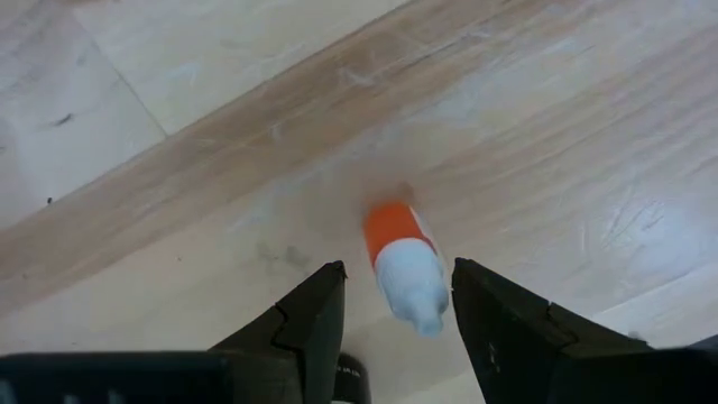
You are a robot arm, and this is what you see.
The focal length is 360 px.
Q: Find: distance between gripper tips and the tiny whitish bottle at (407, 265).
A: My estimate: 1.4 centimeters.
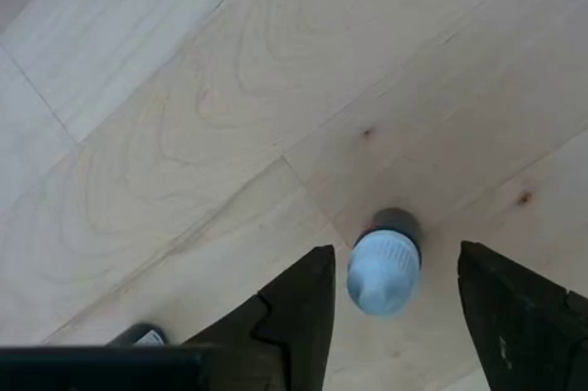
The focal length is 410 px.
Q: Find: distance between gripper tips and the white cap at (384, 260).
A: My estimate: 1.4 centimeters.
